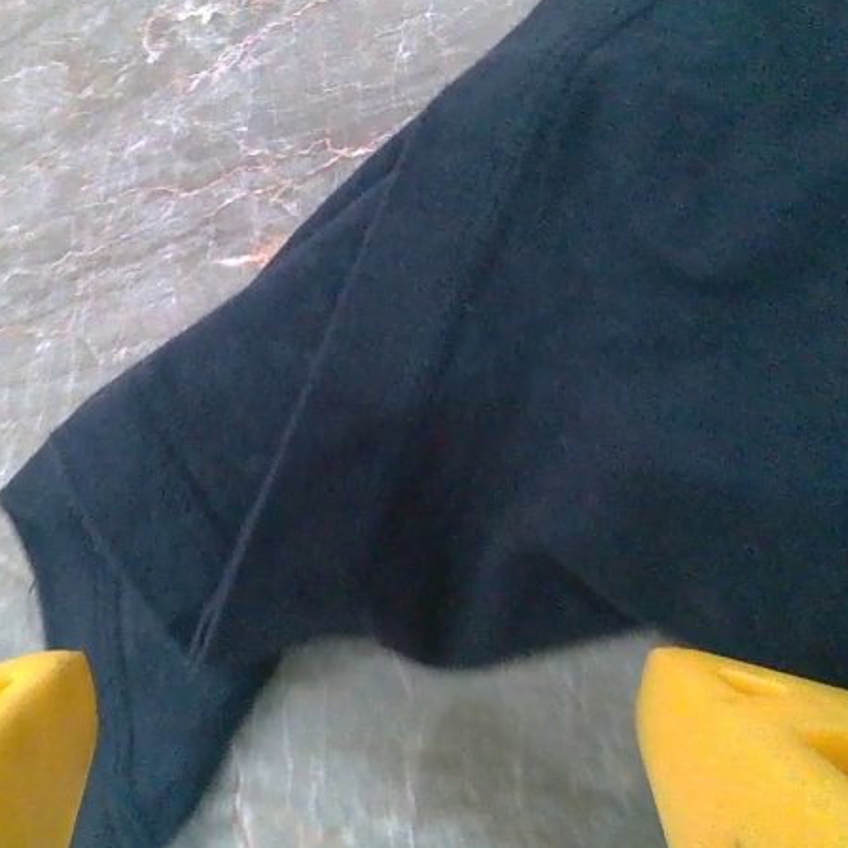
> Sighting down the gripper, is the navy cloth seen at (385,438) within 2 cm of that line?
yep
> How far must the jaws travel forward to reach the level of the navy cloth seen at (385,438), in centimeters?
5.1
